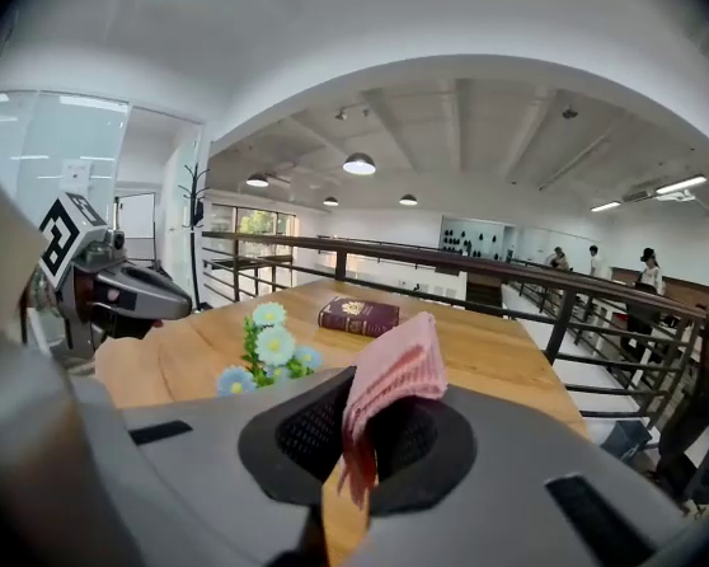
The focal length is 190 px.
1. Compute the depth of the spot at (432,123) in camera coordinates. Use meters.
2.88
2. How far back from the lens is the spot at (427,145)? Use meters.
3.63
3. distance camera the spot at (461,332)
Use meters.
0.57
